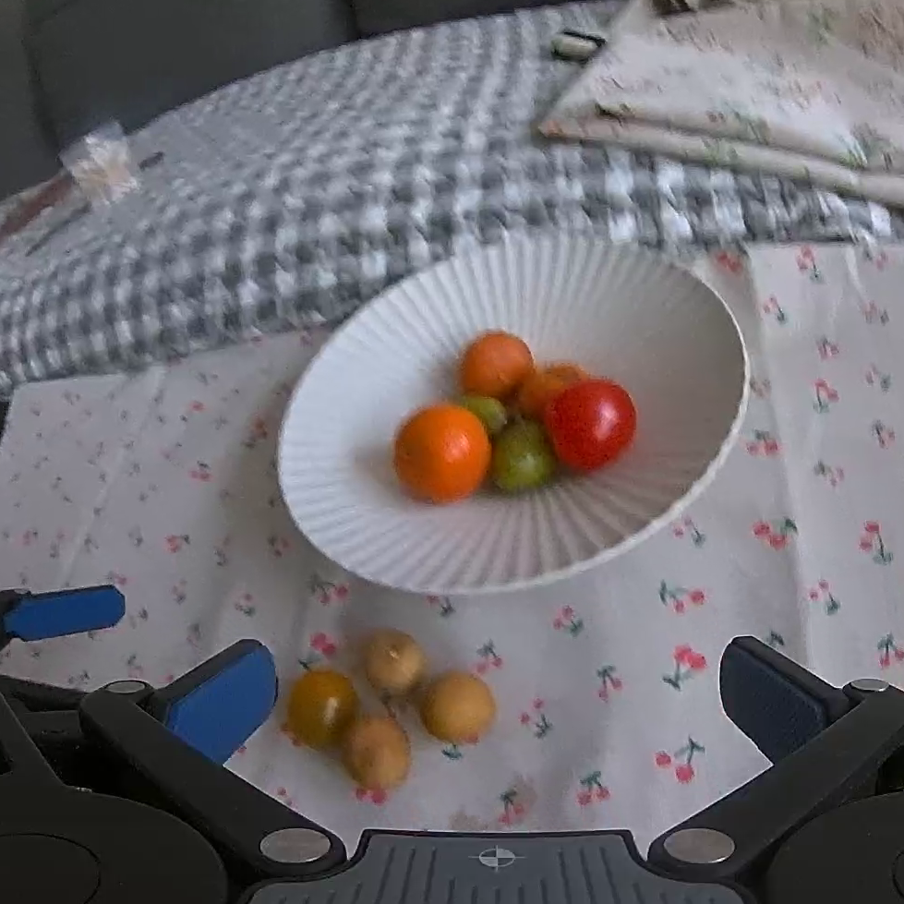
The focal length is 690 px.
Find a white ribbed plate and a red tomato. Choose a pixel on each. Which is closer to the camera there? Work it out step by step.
White ribbed plate: pixel (623, 313), depth ≈ 32.9 cm
Red tomato: pixel (592, 417), depth ≈ 27.0 cm
Comparison: 27.0 < 32.9
Answer: red tomato
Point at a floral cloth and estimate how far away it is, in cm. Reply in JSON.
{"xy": [874, 92], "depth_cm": 36.0}
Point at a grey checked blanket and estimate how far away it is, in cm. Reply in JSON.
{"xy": [341, 171], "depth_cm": 43.8}
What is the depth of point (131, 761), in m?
0.067
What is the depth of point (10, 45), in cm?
79.2
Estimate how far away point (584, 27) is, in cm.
59.2
